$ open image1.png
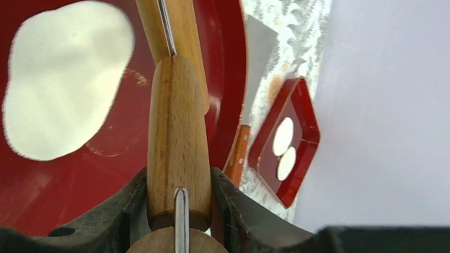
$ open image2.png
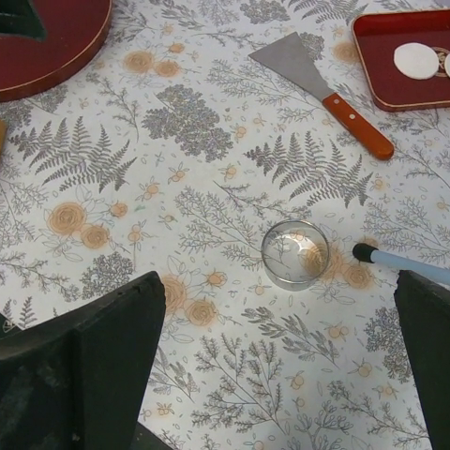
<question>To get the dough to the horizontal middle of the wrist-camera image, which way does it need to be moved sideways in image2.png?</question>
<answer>left</answer>
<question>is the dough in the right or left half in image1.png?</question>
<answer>left</answer>
